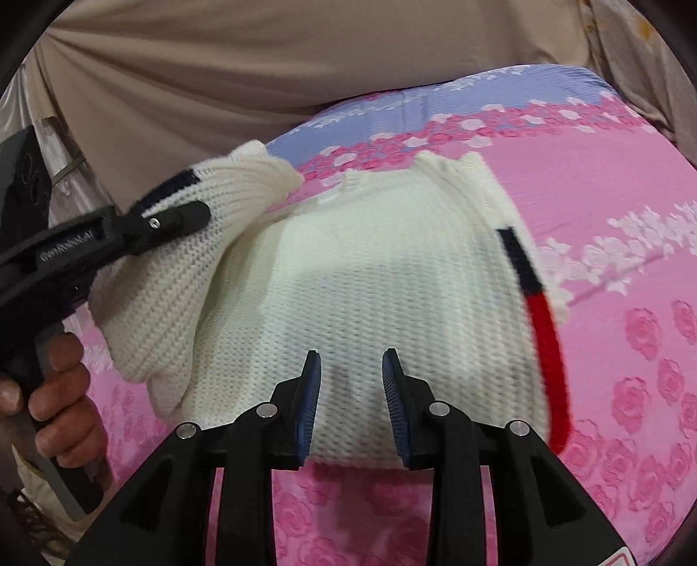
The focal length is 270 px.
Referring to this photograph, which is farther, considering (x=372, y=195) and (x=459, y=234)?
(x=372, y=195)

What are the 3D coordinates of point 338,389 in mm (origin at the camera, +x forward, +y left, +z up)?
(139, 6, -52)

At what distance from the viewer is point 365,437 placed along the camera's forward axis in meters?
0.123

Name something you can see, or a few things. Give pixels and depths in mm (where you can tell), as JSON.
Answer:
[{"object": "pink floral bedspread", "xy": [632, 227]}, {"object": "raised sleeve", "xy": [183, 279], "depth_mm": 143}, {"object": "small white knit sweater", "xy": [392, 279], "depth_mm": 164}]

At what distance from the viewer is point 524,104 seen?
0.961ft

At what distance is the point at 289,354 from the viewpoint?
0.159 m

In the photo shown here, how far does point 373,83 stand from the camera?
466 mm

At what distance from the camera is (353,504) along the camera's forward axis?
11.8 cm

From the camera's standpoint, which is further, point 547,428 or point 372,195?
point 372,195

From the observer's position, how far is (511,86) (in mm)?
320

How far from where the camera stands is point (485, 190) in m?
0.172

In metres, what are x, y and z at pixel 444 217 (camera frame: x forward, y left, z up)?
(0.176, -0.067, 0.053)

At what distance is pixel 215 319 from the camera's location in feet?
0.641

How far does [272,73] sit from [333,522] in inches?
27.64

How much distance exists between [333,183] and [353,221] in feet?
0.469

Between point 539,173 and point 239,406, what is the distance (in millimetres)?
331

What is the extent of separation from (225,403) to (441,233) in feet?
0.597

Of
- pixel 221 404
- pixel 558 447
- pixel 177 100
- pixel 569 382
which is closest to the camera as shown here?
pixel 558 447
